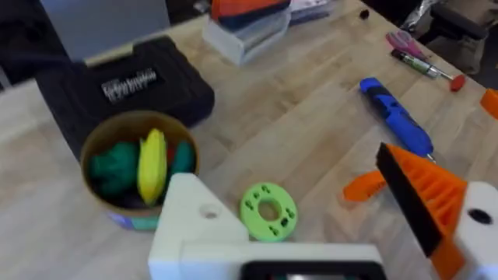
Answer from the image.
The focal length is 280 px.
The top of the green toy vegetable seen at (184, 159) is 9.5 cm above the table.
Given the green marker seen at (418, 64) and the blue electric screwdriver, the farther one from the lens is the green marker.
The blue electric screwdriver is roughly 4.5 cm across.
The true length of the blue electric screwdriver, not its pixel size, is 22.0 cm.
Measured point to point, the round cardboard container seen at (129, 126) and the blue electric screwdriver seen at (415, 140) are 51.5 cm apart.
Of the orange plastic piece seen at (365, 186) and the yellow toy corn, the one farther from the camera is the orange plastic piece.
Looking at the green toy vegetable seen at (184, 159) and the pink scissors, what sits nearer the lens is the green toy vegetable.
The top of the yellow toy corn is 10.5 cm above the table.
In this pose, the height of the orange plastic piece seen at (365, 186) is 7.5 cm.
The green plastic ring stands 2.1 cm high.
